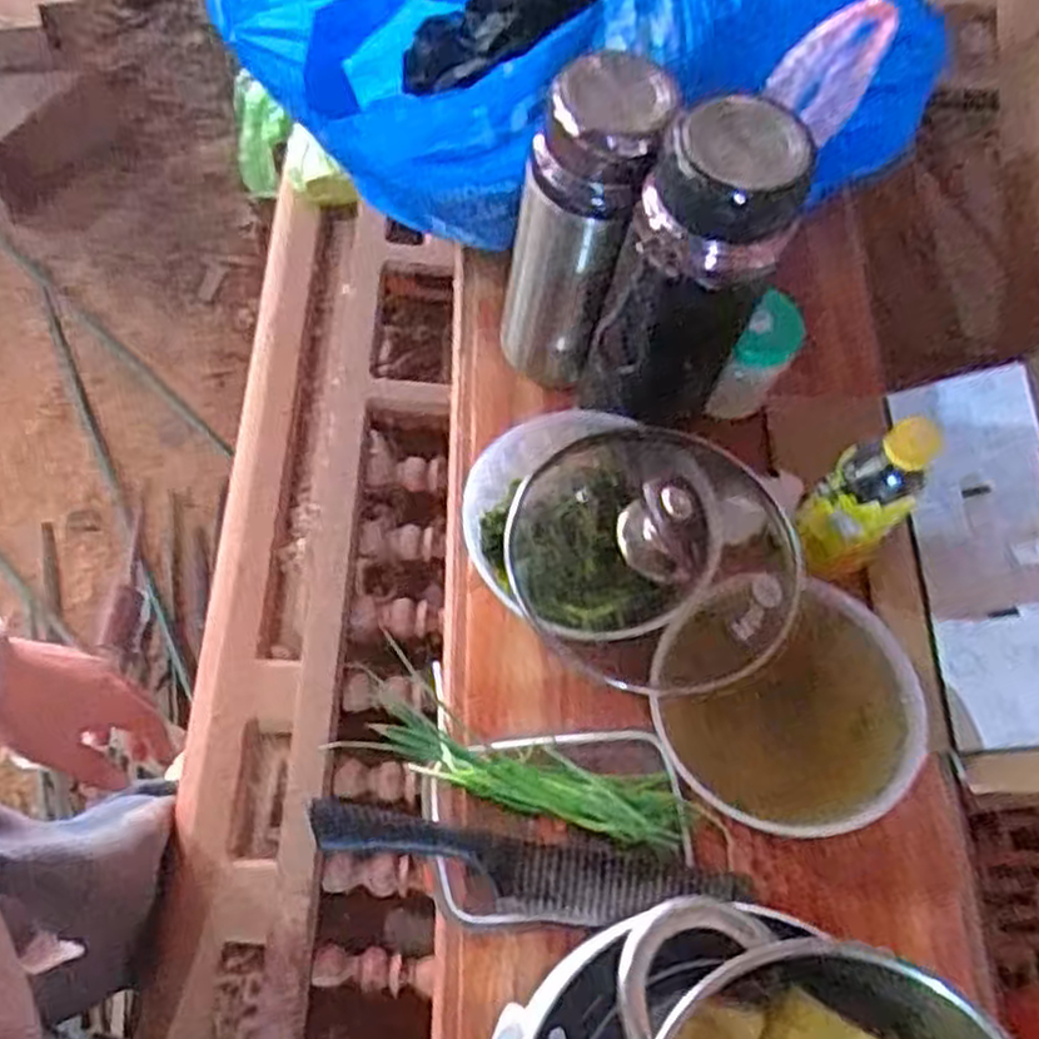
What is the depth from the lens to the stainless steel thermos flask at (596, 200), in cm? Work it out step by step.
Edges: (631, 52), (513, 369)
Physical span parallel to the image plane ~ 25.4 cm
Apparent span = sqrt((631 - 513)**2 + (369 - 52)**2) = 338 px
Focal length ~ 950 px
Depth = focal length * physical span / apparent span = 950 * 25.4 / 338 = 71.4 cm
